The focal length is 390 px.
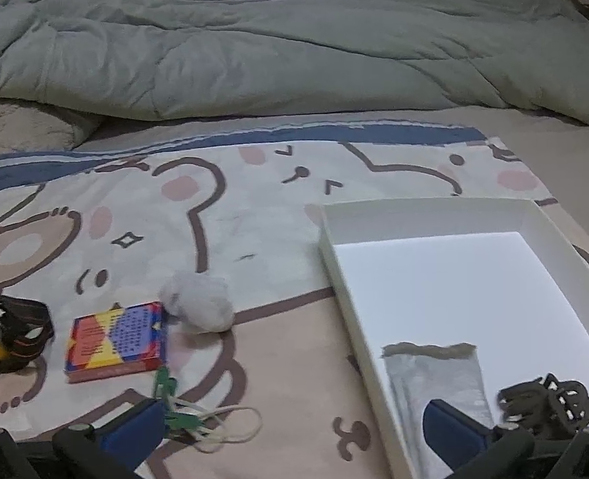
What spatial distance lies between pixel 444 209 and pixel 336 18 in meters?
0.506

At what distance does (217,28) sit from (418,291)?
62.2cm

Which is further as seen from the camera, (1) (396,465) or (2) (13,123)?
(2) (13,123)

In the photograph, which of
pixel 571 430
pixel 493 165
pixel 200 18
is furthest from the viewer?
pixel 200 18

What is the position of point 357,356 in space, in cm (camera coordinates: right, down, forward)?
(5.1, 9.2, 30.1)

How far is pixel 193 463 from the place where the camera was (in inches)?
9.21

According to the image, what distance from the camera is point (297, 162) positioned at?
0.503 meters

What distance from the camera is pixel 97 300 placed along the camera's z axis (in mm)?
353

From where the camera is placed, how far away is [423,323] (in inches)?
13.27

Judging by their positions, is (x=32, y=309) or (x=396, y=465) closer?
(x=396, y=465)

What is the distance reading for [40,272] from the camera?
382 millimetres

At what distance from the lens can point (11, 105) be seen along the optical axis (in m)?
0.513

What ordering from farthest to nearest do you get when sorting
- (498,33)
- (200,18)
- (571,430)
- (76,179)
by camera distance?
(498,33) > (200,18) > (76,179) > (571,430)

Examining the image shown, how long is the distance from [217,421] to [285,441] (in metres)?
0.052

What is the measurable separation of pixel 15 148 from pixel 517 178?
765 millimetres

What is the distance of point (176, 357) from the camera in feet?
0.991

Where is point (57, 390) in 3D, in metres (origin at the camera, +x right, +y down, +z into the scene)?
(-0.207, 0.121, 0.278)

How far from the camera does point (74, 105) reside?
57.2cm

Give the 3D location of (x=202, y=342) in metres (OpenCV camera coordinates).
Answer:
(-0.077, 0.085, 0.315)

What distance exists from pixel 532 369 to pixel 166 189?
1.459ft

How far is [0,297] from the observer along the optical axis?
0.947ft

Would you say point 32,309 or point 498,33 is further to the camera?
point 498,33

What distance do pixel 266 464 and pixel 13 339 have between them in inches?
9.86
